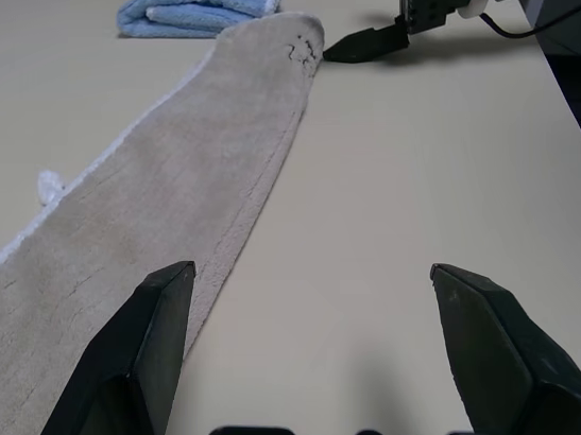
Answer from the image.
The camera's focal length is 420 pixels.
Question: Estimate how far point (215, 135) lies from the blue towel at (199, 3) in the physical scene.
Answer: 0.264 m

Question: I want to know how far the blue towel at (199, 3) is from the camera.
Answer: 0.471 m

Question: What depth does the camera see point (486, 326) at?
Answer: 0.091 m

Question: depth of point (533, 260)
Answer: 0.219 m

Question: how far away is point (540, 131) from the camera in this shot
Answer: 0.308 m

